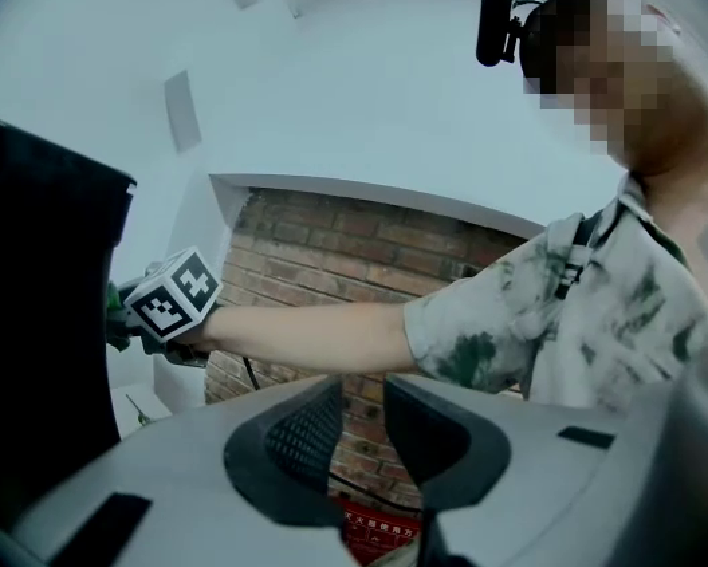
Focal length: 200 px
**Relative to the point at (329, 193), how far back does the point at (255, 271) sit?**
With the point at (329, 193) set to zero depth, the point at (255, 271) sits at 11.7cm.

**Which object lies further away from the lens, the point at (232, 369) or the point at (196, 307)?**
Of the two, the point at (232, 369) and the point at (196, 307), the farther is the point at (232, 369).

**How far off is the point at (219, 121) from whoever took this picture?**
The distance from the camera to the point at (219, 121) comes out to 39.3cm.

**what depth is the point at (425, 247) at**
From the viewpoint of this photo, the point at (425, 247) is 48.1cm away.

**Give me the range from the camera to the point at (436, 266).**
The camera sees the point at (436, 266) at a depth of 47.3cm.

